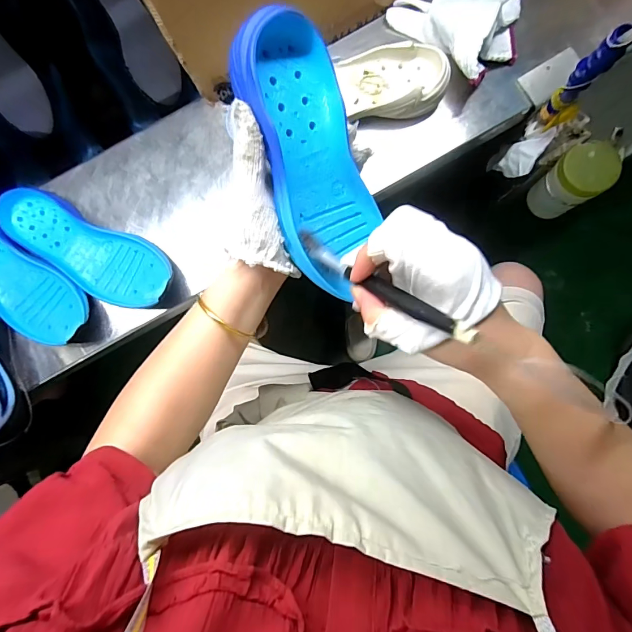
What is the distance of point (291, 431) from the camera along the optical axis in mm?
246

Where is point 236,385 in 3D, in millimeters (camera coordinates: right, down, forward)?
(-114, 100, 580)

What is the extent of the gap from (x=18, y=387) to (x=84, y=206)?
0.245 meters

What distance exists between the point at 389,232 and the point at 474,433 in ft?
0.963

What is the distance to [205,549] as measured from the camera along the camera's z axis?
208mm

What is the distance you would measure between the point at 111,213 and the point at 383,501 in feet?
1.649

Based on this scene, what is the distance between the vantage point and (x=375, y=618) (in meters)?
0.194

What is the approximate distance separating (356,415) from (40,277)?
0.463 meters

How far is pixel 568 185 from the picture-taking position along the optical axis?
1.834ft

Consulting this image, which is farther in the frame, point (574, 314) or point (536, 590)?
point (574, 314)

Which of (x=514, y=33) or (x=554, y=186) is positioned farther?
(x=554, y=186)

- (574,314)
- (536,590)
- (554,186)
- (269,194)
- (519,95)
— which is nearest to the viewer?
(536,590)

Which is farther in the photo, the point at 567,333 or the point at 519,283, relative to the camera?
the point at 567,333

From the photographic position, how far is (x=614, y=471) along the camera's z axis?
0.260m

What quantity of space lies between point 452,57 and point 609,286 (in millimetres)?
996

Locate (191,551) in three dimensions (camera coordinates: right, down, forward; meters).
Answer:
(-0.063, 0.120, 0.209)

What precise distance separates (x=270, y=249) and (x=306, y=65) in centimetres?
14.6

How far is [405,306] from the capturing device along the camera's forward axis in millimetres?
252

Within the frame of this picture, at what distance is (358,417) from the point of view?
27.2cm

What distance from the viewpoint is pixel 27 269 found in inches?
20.21

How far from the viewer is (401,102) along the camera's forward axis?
0.479 m

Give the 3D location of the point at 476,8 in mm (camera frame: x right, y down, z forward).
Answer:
(204, -389, 479)

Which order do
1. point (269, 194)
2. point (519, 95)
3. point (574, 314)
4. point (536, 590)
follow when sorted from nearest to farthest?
1. point (536, 590)
2. point (269, 194)
3. point (519, 95)
4. point (574, 314)
